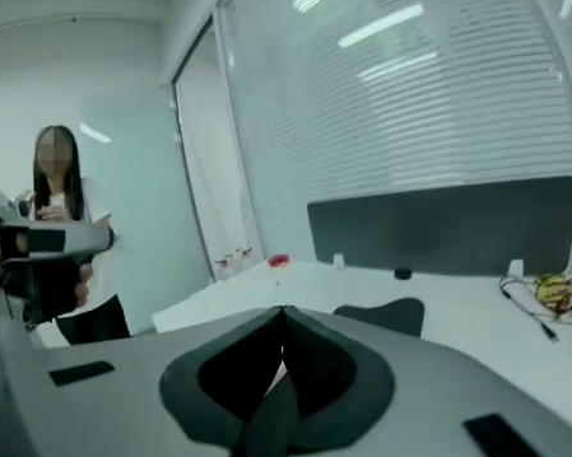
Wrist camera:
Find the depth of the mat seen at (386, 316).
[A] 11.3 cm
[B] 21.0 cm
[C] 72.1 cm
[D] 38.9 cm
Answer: [D]
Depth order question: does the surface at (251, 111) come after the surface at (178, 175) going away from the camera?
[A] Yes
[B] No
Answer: [B]
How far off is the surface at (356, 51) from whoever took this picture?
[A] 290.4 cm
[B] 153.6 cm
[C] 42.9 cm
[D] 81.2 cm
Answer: [C]
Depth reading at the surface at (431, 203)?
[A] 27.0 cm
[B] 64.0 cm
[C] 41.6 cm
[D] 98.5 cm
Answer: [C]
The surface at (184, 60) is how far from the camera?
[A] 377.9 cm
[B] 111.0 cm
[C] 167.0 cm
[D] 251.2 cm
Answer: [B]
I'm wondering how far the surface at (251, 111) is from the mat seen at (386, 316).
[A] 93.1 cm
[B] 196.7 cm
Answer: [A]
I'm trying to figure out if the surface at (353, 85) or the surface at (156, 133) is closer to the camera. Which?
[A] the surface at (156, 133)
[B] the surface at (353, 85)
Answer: [B]
